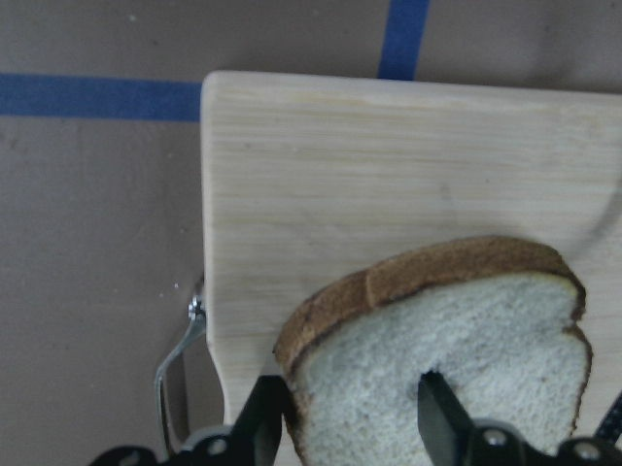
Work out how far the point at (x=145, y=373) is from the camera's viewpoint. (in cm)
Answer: Around 15.7 centimetres
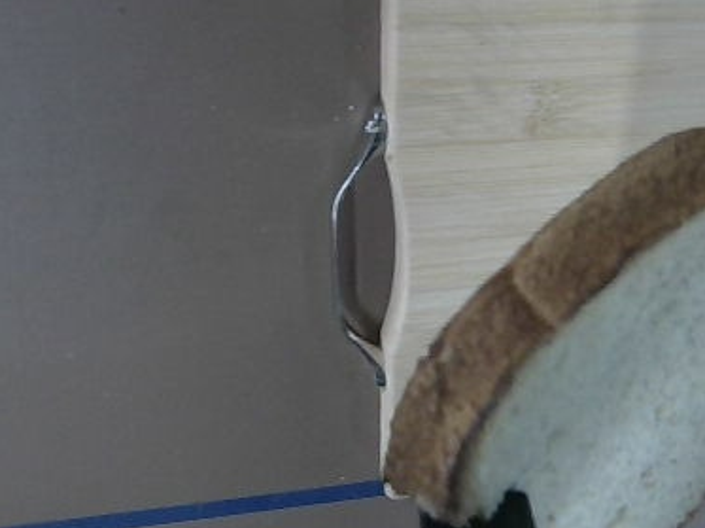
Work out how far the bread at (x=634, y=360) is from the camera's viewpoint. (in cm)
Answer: Around 16.8 centimetres
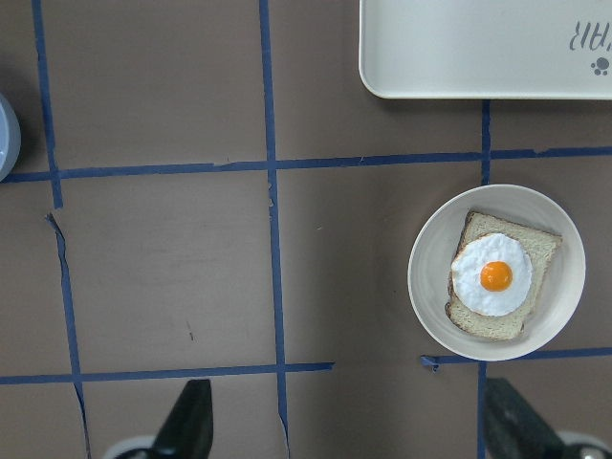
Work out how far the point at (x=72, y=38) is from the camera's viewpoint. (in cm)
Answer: Around 47.5 centimetres
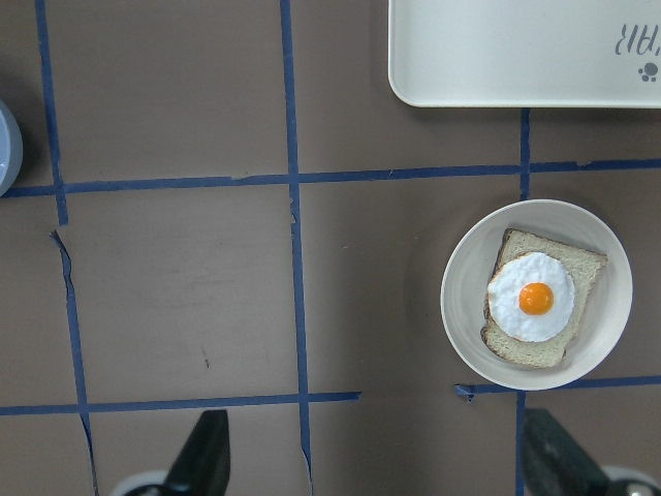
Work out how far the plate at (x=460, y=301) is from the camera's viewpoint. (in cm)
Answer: Around 50.7 centimetres
